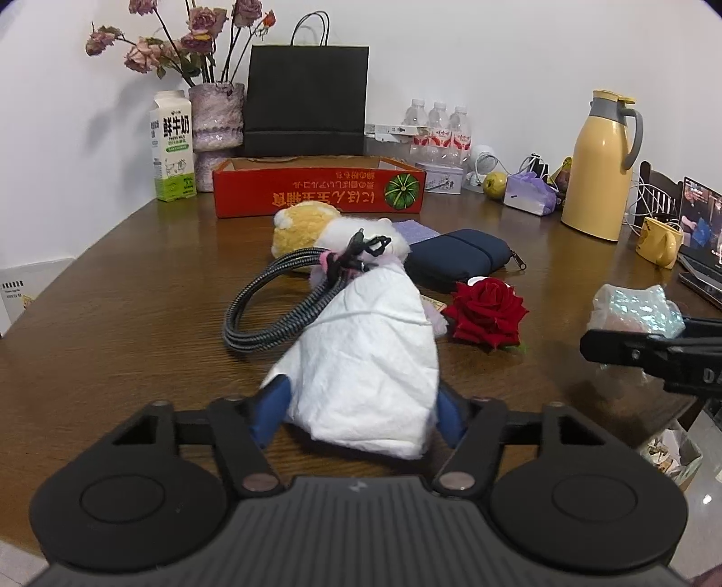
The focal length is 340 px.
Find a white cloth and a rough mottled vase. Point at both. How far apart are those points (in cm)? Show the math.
White cloth: pixel (362, 370), depth ≈ 12.2 cm
Rough mottled vase: pixel (216, 104), depth ≈ 54.3 cm
Difference in the image plane ≈ 50.3 cm
Depth difference = 54.3 − 12.2 = 42.1 cm
Distance = √(difference in the image plane² + depth difference²) = √(50.3² + 42.1²) = 65.6 cm
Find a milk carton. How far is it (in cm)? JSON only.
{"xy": [171, 137], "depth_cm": 52.2}
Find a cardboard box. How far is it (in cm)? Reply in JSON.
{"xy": [354, 184], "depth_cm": 47.5}
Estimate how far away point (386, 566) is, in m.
0.038
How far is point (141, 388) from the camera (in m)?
0.160
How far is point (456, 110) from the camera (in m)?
0.747
